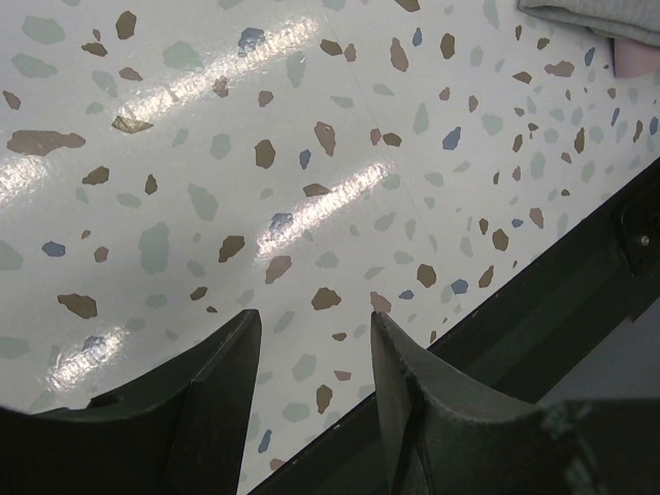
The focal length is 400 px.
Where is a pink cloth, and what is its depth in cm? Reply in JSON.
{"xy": [635, 59], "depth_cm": 31.2}
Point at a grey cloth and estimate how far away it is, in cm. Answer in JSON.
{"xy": [633, 20], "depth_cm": 29.6}
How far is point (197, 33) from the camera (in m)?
0.21
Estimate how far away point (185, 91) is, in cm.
21.0
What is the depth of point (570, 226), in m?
0.34
